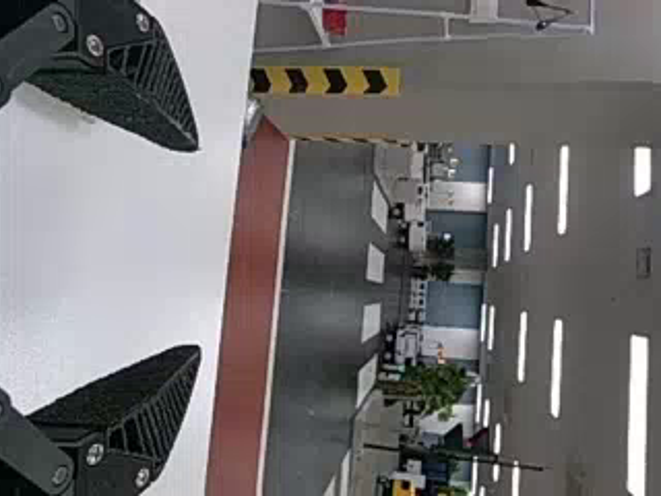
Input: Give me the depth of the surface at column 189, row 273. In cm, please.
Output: Approx. 43.3 cm.
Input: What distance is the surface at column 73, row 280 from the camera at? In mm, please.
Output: Approx. 305 mm.
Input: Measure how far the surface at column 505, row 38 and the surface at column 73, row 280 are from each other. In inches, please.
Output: Approx. 81.7 in.
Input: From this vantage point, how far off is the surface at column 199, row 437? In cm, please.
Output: Approx. 47.3 cm.
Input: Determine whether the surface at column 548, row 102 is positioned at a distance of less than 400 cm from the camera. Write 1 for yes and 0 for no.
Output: 1
